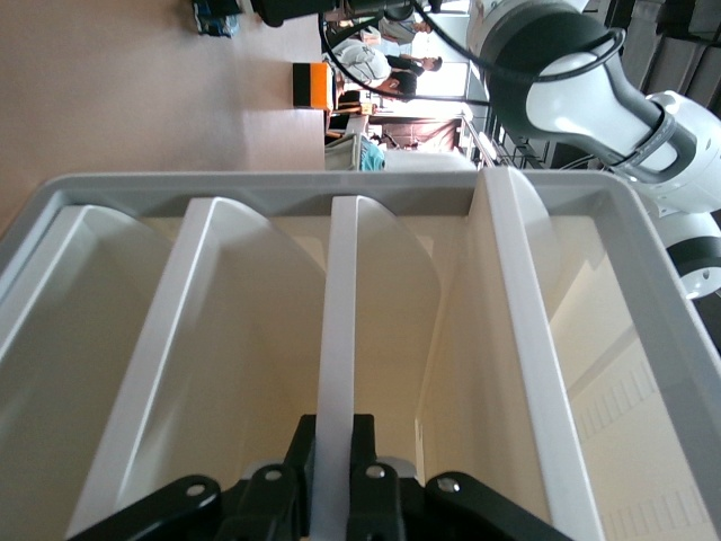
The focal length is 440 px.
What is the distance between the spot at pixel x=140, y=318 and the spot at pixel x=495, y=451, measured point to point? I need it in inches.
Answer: 7.8 inches
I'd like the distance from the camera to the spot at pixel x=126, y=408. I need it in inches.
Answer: 5.8 inches
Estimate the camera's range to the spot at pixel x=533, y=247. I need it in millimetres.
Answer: 219 millimetres
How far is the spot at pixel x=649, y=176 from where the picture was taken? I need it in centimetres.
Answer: 43.0 centimetres
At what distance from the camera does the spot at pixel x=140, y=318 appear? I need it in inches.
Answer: 9.6 inches
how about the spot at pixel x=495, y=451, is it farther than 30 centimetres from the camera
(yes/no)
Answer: no
